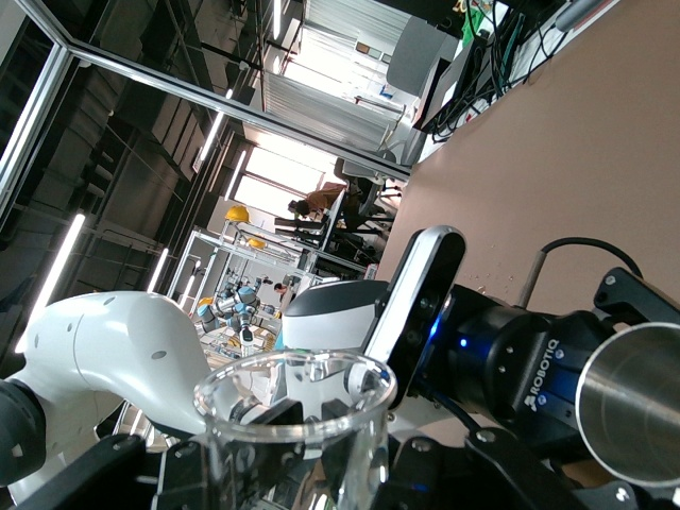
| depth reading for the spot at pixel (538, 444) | 162 mm. |
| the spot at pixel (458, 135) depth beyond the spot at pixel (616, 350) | 903 mm. |
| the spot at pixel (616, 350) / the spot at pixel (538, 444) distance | 54 mm. |
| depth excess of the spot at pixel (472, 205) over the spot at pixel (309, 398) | 656 mm. |
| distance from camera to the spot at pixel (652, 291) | 160 mm. |
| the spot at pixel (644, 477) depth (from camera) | 122 mm. |
